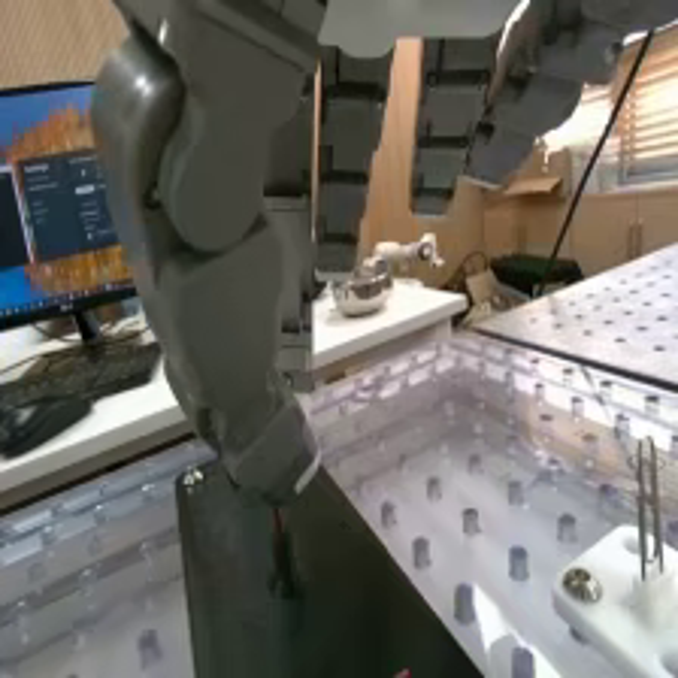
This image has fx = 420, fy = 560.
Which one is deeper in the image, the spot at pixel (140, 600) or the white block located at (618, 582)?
the spot at pixel (140, 600)
